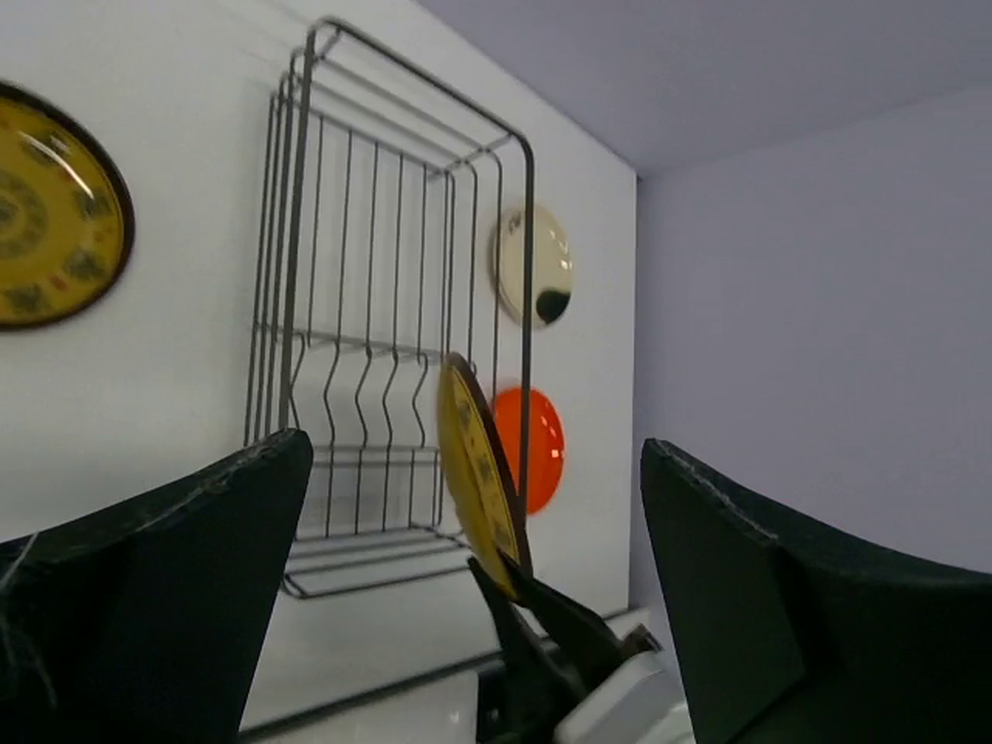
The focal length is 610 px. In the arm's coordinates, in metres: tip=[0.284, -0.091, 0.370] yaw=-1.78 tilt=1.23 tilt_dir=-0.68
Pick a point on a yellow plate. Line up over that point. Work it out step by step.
Yellow plate: pixel (67, 213)
Spot straight below the gripper: (37, 444)
Error right in the picture ≈ 0.002 m
Error up in the picture ≈ 0.149 m
Picture right, in the arm's axes = (cos(yaw), sin(yaw)) = (cos(-1.78), sin(-1.78)) = (-0.208, -0.978)
Picture up, in the arm's axes = (-sin(yaw), cos(yaw)) = (0.978, -0.208)
Move = error right · picture right + error up · picture up = 0.002 · (-0.208, -0.978) + 0.149 · (0.978, -0.208) = (0.145, -0.033) m
New position = tip + move = (0.284, -0.091) + (0.145, -0.033) = (0.429, -0.124) m
Distance to move = √(0.145² + (-0.033)²) = 0.149 m
Already lined up (within 0.02 m)? 0.149 ≥ 0.02, so no
